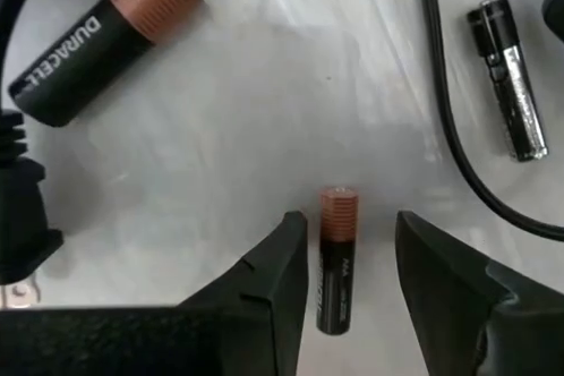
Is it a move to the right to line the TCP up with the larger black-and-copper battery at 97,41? No
